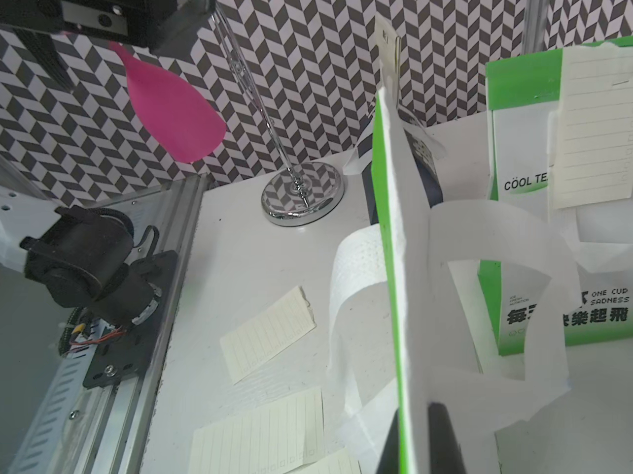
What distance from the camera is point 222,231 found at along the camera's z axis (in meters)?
0.62

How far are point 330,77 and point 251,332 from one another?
453mm

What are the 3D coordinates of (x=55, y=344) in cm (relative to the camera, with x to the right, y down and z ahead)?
(-33.5, 13.4, 55.0)

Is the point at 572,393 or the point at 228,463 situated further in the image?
the point at 228,463

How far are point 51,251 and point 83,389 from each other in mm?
163

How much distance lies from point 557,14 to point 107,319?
2.733 ft

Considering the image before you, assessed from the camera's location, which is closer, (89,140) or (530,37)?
(530,37)

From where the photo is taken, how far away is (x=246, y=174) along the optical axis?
2.526ft

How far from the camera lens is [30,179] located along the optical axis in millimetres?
776

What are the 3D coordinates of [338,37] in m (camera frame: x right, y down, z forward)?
(0.045, -0.334, 0.596)

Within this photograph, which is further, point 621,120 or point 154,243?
point 154,243

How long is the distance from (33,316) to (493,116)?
67.6 cm

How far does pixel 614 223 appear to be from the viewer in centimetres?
22.9

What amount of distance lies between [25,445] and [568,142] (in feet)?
2.03

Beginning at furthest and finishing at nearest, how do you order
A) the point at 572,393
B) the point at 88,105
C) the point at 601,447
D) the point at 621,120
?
the point at 88,105, the point at 572,393, the point at 601,447, the point at 621,120

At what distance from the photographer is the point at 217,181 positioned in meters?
0.78

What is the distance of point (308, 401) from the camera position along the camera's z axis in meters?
0.37

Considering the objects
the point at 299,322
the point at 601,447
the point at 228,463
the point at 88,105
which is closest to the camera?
the point at 601,447

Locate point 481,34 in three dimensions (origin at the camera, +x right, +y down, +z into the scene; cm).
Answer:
(31.8, -37.0, 57.8)

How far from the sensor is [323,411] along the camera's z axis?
36.0 cm

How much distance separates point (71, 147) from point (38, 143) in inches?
1.81

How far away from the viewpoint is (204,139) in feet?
1.62

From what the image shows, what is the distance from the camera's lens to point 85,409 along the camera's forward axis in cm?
46.1
